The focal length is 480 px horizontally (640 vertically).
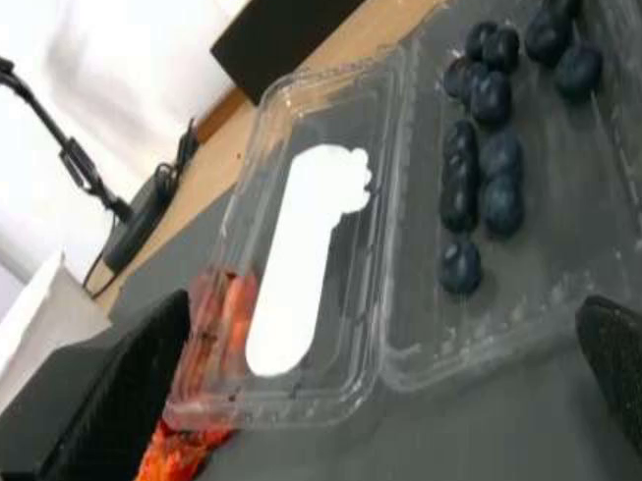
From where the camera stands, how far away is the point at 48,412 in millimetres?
77

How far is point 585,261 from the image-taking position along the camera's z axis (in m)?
0.160

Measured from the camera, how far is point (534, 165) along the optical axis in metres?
0.203

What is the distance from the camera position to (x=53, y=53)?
2.682 feet

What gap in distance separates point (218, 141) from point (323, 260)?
45.3 cm

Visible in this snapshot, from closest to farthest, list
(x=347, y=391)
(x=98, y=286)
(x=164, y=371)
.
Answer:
(x=164, y=371), (x=347, y=391), (x=98, y=286)

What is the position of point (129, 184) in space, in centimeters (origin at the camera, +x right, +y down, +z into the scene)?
(-37.2, -8.0, 94.9)

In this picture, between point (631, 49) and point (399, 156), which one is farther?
point (399, 156)

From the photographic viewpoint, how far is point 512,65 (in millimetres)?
246

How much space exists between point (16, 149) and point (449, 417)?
1.044m

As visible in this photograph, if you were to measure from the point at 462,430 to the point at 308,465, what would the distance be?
0.077m

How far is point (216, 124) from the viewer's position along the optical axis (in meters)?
0.760

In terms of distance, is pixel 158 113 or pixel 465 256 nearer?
pixel 465 256

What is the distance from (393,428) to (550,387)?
0.201 ft

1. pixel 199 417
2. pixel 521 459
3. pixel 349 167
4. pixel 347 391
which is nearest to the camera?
pixel 521 459

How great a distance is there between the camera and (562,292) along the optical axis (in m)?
0.160

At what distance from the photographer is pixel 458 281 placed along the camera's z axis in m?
0.191

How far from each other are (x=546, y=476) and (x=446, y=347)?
59 mm

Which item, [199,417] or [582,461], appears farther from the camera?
[199,417]

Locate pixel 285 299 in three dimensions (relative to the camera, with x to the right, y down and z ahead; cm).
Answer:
(-2.2, 2.8, 28.9)

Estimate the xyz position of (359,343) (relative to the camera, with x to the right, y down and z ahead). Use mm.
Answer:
(18, 37, 226)

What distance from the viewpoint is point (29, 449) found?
0.231 feet

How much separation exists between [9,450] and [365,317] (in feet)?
0.572
